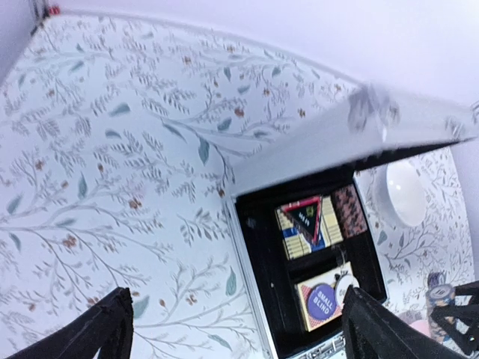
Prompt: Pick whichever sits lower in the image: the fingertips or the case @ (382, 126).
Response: The fingertips.

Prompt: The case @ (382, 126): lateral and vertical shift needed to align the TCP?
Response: Right 65 mm; up 64 mm.

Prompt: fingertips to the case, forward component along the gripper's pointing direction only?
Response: 38 mm.

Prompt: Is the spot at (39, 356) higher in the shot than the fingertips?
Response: No.

